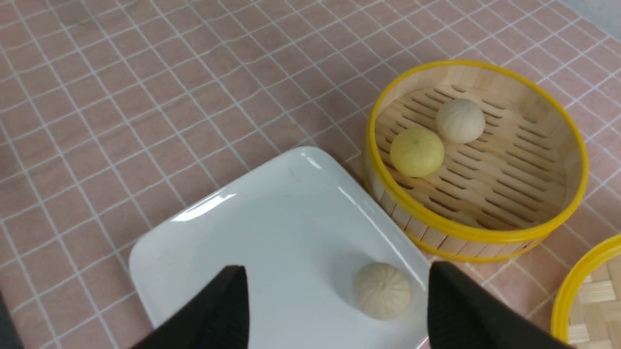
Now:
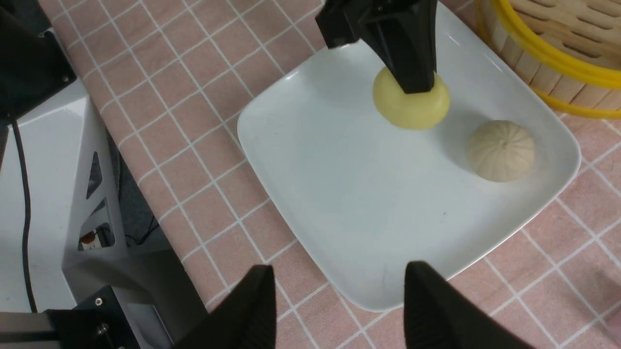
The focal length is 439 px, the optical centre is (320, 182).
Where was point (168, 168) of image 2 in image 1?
[49, 298]
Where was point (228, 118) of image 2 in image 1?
[122, 247]
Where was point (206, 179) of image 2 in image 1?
[90, 311]
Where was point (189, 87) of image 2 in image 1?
[84, 213]
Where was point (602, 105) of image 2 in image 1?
[462, 252]
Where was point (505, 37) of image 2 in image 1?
[382, 190]
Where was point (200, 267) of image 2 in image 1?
out of view
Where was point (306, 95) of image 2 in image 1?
[206, 228]
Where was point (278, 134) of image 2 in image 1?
[173, 265]
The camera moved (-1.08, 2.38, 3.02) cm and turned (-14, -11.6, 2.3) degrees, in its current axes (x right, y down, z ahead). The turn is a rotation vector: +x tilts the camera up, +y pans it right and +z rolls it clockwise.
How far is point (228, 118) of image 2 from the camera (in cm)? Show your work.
In image 1: (122, 247)
Lens distortion: small
Corrected for the turn = (122, 247) rotated by (14, 11.6, -2.3) degrees = (223, 144)
Parallax in y = 144 − 118 = 26 px
Pixels from centre = 144 − 182 = -38 px
Depth = (focal length × move down − pixels from centre × move ahead) ÷ parallax = (439 × 2.38 − (-38) × 3.02) ÷ 26 = (1044.82 − (-114.76)) ÷ 26 = 1159.58 ÷ 26 = 44.6 cm
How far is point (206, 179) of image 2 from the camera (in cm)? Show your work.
In image 1: (90, 311)
Lens distortion: small
Corrected for the turn = (90, 311) rotated by (14, 11.6, -2.3) degrees = (203, 201)
Parallax in y = 201 − 179 = 22 px
Pixels from centre = 201 − 182 = 19 px
Depth = (focal length × move down − pixels from centre × move ahead) ÷ parallax = (439 × 2.38 − 19 × 3.02) ÷ 22 = (1044.82 − 57.38) ÷ 22 = 987.44 ÷ 22 = 44.9 cm
